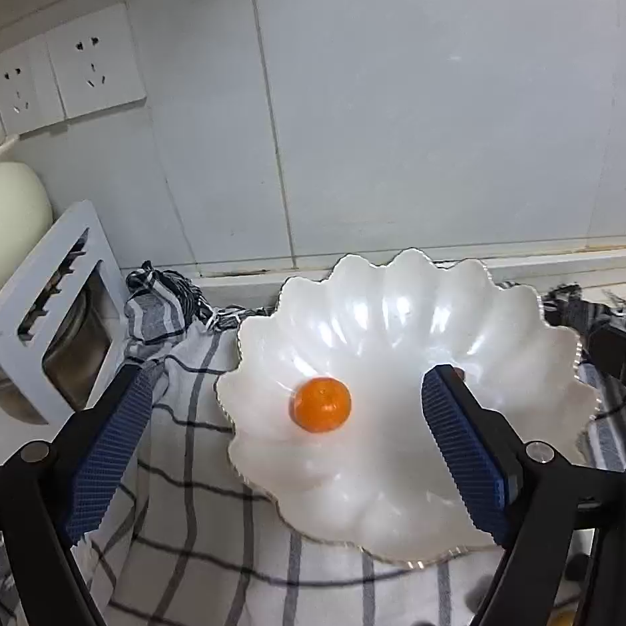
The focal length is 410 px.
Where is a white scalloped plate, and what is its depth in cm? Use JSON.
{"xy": [391, 327], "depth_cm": 37.7}
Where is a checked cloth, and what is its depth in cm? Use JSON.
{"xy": [192, 541], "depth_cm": 24.6}
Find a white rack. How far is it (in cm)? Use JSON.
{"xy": [52, 314], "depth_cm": 29.1}
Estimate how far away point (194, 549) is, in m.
0.240
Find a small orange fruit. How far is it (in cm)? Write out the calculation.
Pixel: (321, 405)
Edges: (297, 389), (345, 421)
Size in the image = sqrt((345 - 297)**2 + (421 - 389)**2) = 58 px
Real size ~ 4.5 cm
Distance from the camera = focal length * real size / size in the image = 410 * 4.5 / 58 = 31.8 cm
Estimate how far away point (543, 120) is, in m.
0.308
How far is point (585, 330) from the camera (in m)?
0.311
